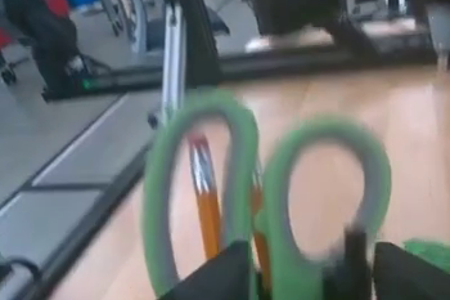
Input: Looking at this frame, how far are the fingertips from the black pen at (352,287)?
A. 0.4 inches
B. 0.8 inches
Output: A.
